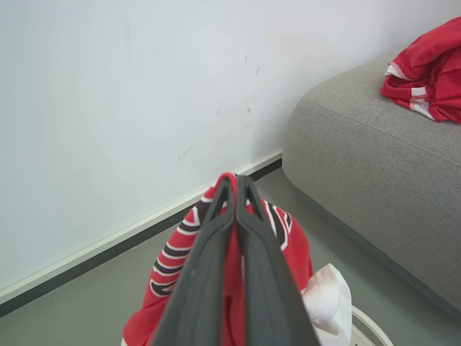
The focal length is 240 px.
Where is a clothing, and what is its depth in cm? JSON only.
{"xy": [429, 85], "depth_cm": 39.0}
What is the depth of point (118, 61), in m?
0.405
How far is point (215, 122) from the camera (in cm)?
58.2
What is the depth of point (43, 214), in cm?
45.5
